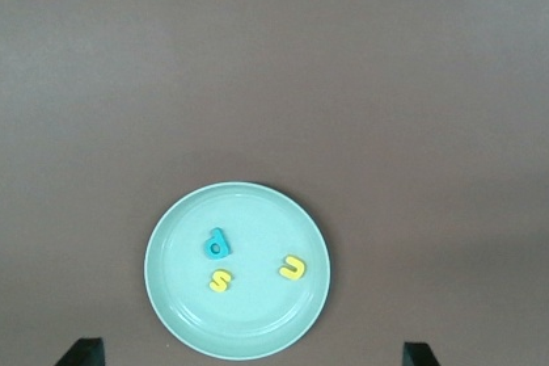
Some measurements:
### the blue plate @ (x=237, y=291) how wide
Around 19.9 cm across.

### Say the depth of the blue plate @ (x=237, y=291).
56.6 cm or so.

